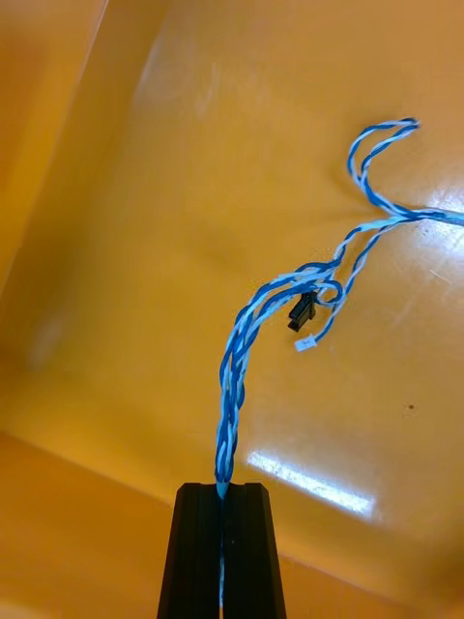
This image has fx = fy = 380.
I want to know how far the small black connector @ <303, 311> is from the camera. Round it.
16 centimetres
Figure out the length of the small black connector @ <303, 311>. Round it.
2 centimetres
